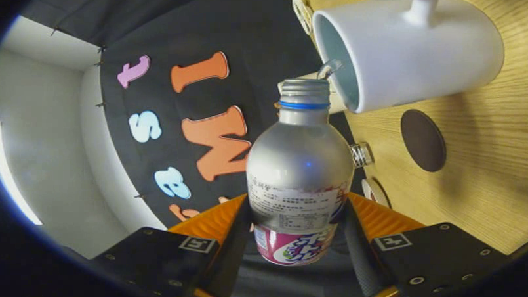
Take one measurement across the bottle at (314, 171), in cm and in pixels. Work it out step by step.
Real size ≈ 5.7 cm
Edges: (246, 171), (353, 171)
Apparent size = 353 - 246 = 107 px
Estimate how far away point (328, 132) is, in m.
0.111
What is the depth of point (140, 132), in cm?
90.6
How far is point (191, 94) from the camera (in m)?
0.863
